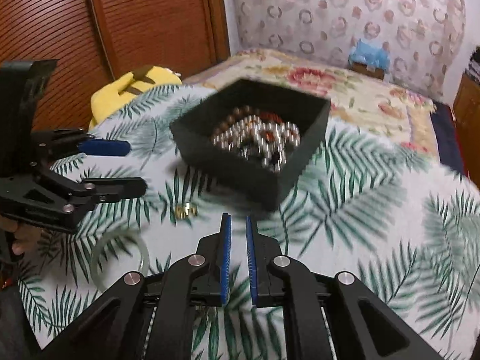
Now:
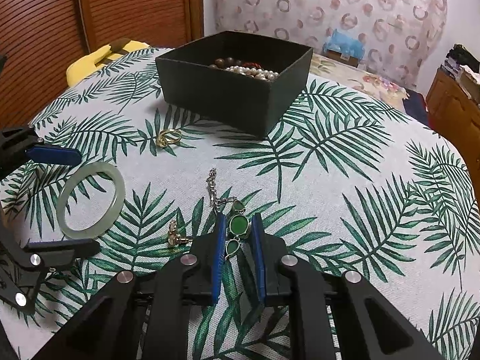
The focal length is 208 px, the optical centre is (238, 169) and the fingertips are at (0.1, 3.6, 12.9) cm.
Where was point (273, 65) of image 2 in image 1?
[291, 116]
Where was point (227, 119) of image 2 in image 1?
[241, 189]
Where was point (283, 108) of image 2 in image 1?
[298, 172]
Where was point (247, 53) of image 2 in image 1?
[264, 102]
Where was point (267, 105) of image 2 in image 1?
[277, 187]
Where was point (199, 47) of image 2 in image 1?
[214, 101]
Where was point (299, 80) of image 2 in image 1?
[314, 142]
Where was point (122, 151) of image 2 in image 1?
[145, 216]
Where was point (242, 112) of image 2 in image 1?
[254, 188]
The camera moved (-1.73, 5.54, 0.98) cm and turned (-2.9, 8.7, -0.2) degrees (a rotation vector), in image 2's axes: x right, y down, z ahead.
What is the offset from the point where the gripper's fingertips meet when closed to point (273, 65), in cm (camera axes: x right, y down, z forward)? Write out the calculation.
Same point in image 1: (291, 116)
Lens distortion: too large to triangulate
Depth by eye: about 24.1 cm
Right of the camera: about 4.5 cm
Down from the camera: about -13.3 cm
Offset = (right, down, depth) - fingertips = (4.5, -13.3, 24.1) - (0.1, 3.6, 12.9) = (4.4, -16.9, 11.2) cm
Would the fingertips close on that exact spot? no
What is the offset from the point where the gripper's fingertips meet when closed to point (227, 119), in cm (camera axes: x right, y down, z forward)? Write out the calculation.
Same point in image 1: (241, 189)
Lens distortion: small
Without the rotation = (241, 189) rotated by (2.9, -8.7, 0.2) degrees = (209, 178)
Disparity in y = 178 - 119 = 59 px
Pixels from centre = 178 - 169 = 9 px
Depth = (focal length * move down - pixels from centre * move ahead) / disparity = (208 * 5.54 - 9 * 0.98) / 59 = (1152.32 - 8.82) / 59 = 1143.5 / 59 = 19.4 cm
Right of the camera = (x - centre x) * depth / focal length = (227 - 238) * 19.4 / 208 = -1.0 cm
Down from the camera = (y - centre y) * depth / focal length = (119 - 169) * 19.4 / 208 = -4.7 cm
Offset = (right, down, depth) - fingertips = (-1.0, -4.7, 19.4) - (0.1, 3.6, 12.9) = (-1.1, -8.3, 6.5) cm
Would the fingertips close on that exact spot? no
